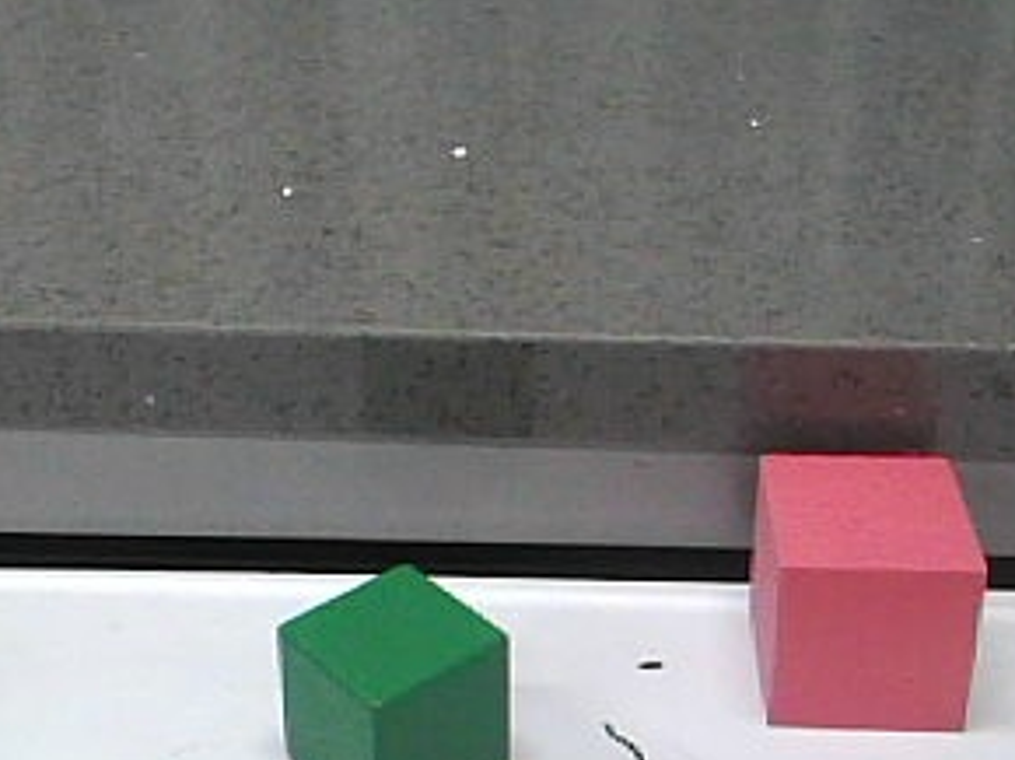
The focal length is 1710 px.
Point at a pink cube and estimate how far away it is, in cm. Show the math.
Position in the image: (869, 555)
Opposite edges: (869, 457), (869, 726)
Size in the image = 726 - 457 = 269 px
Actual size: about 8.2 cm
Depth = focal length * actual size / size in the image = 1710 * 8.2 / 269 = 52.1 cm
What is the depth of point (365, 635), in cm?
48.4
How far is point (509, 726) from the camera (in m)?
0.498
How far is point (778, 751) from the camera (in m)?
0.513
